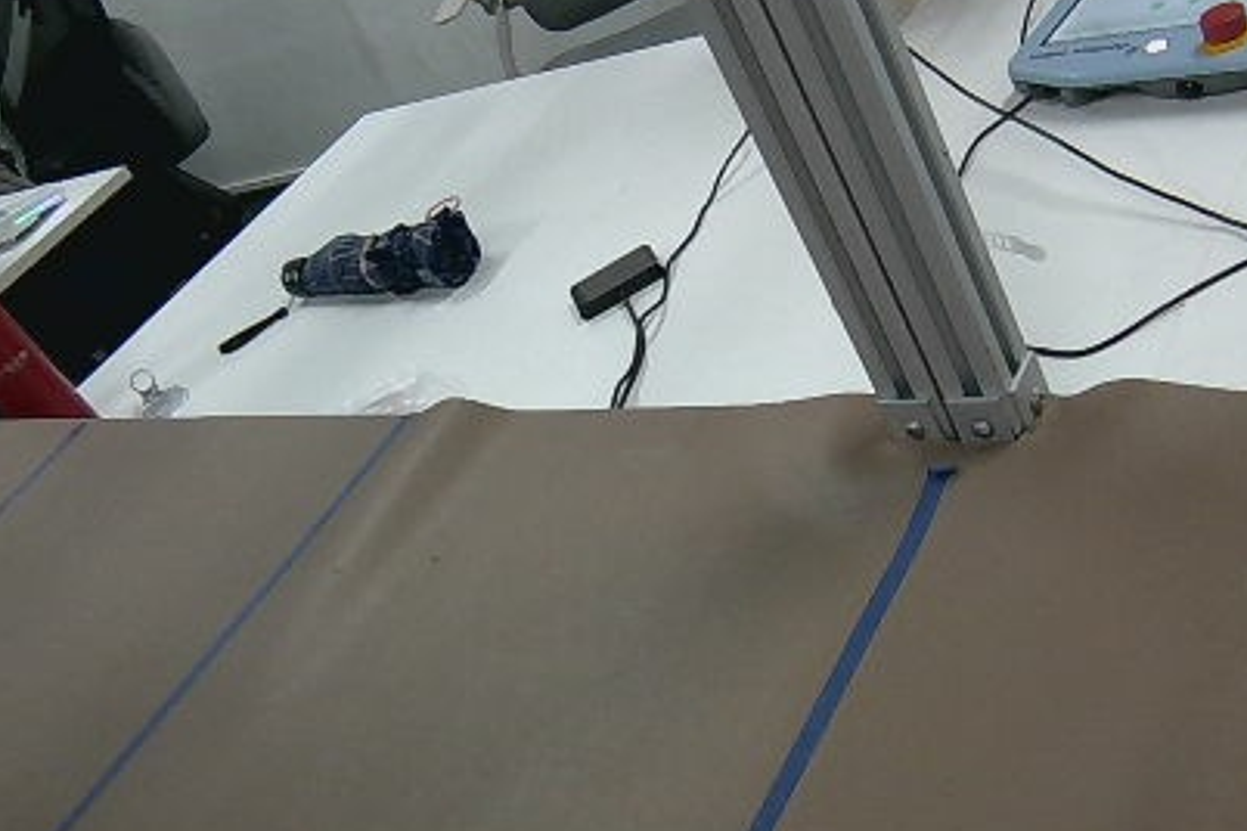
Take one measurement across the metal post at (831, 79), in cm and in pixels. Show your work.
Real size ~ 6.4 cm
Endpoints: (748, 120), (902, 46)
Size in pixels = sqrt((902 - 748)**2 + (120 - 46)**2) = 171 px
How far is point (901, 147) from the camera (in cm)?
52.6
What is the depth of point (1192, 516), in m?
0.534
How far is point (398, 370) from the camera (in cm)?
120.6
